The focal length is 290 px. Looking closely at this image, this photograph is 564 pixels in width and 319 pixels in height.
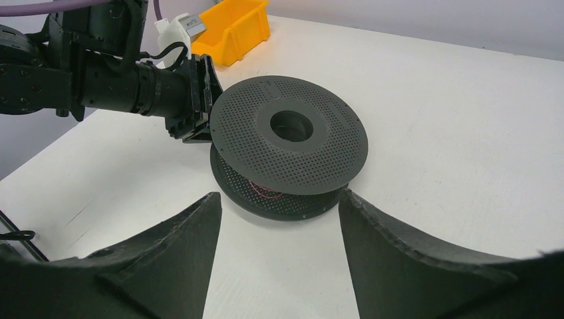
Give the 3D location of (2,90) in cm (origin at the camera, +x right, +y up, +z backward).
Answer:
(-21.9, 5.6, -22.3)

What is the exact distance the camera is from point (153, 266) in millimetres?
70

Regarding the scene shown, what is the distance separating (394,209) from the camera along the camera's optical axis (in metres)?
0.368

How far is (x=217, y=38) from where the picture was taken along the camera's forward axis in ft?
2.275

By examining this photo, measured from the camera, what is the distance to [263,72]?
1.971 ft

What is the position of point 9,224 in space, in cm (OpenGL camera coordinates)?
(-43.1, -9.9, -45.0)

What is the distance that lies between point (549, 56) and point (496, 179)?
317 mm

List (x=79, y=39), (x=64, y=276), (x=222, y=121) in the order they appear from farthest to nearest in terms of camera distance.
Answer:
1. (x=222, y=121)
2. (x=79, y=39)
3. (x=64, y=276)

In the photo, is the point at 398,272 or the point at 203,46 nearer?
the point at 398,272

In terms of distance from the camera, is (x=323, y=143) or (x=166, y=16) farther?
(x=166, y=16)

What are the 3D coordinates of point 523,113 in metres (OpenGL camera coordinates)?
(0.369, 0.075, -0.435)

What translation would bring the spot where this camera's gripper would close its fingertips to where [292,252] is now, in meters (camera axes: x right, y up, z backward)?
(0.014, -0.094, -0.204)

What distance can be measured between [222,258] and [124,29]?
27.3 centimetres

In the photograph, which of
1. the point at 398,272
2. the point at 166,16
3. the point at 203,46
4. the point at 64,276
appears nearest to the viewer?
the point at 64,276

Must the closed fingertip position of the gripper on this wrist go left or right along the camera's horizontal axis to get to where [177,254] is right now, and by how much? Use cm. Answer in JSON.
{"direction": "left", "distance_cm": 3.0}

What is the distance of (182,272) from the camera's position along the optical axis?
0.294 feet

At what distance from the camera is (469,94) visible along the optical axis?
476mm

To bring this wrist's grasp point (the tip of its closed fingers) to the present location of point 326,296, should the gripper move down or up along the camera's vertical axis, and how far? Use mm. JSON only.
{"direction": "down", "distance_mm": 131}

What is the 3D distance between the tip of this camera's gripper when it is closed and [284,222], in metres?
0.239

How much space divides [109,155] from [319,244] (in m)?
0.408

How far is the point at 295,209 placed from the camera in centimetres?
35.1

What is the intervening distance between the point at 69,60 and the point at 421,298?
313 mm

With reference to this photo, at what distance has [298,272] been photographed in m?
0.337

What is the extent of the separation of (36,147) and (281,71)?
20.80 inches

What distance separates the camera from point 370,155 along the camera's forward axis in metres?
0.428

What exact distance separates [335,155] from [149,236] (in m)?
0.285
